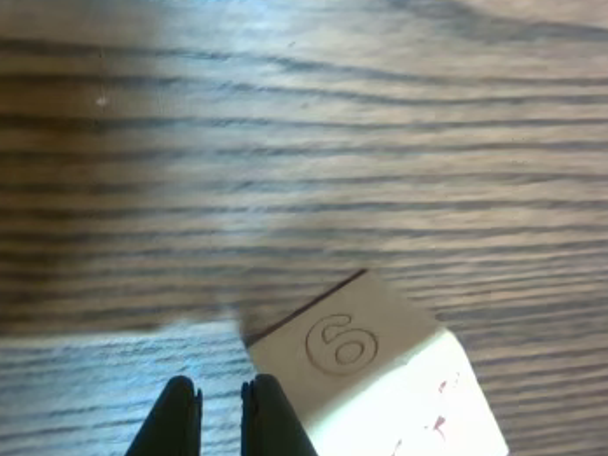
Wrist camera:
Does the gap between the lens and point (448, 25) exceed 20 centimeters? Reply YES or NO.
NO.
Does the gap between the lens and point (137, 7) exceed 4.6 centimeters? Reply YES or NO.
YES.
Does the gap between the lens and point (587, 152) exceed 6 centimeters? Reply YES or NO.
YES.
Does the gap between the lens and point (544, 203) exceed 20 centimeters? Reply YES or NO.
NO.
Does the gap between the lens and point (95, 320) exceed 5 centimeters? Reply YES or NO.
YES.
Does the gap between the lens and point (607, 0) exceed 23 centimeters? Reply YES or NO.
NO.
